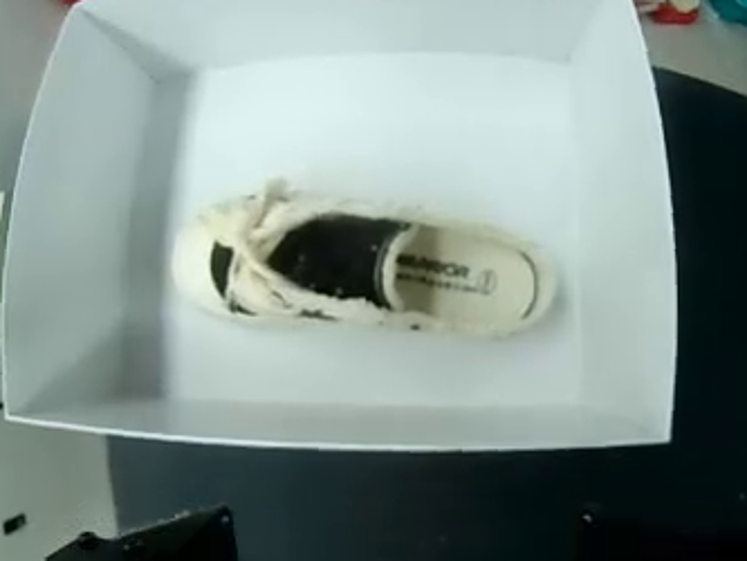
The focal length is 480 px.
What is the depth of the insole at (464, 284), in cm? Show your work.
True span ≈ 6.3 cm
Edge pixels: (455, 323), (477, 235)
Span in the image = √((477 - 455)² + (323 - 235)²) = 91 px
Depth = focal length · true span / span in the image = 480 · 6.3 / 91 = 33.2 cm
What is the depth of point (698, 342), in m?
0.34
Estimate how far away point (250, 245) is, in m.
0.27
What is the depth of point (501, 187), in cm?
33.9
